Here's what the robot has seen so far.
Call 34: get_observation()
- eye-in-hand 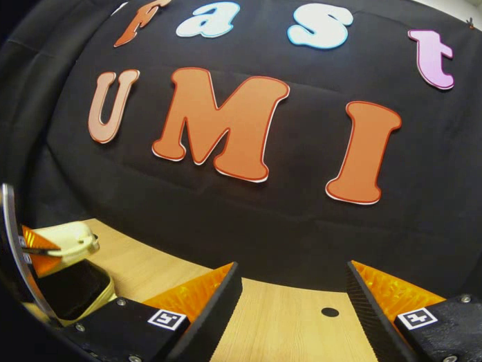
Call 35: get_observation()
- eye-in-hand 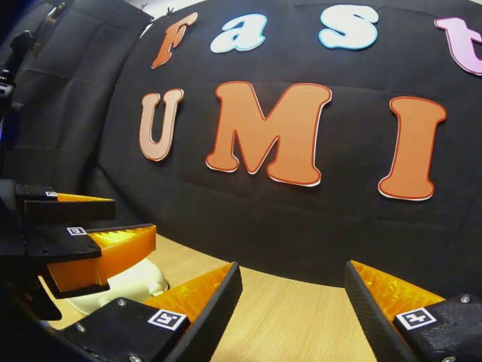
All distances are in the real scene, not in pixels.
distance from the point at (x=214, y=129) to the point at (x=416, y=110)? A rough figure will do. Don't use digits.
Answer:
Sixty centimetres.
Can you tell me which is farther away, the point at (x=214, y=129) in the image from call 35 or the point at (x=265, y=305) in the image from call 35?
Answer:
The point at (x=214, y=129) in the image from call 35.
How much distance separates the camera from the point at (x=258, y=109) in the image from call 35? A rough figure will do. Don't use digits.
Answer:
Sixty-one centimetres.
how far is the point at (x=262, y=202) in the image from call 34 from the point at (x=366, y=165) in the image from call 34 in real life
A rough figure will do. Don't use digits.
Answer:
Twenty-eight centimetres.
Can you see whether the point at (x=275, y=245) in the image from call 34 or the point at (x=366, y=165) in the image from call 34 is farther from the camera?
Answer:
The point at (x=275, y=245) in the image from call 34.
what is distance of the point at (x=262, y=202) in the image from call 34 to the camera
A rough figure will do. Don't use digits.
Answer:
Fifty-six centimetres.
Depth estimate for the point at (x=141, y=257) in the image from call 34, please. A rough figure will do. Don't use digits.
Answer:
Sixty-five centimetres.
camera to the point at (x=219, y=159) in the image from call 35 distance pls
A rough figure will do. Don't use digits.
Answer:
Sixty-nine centimetres.
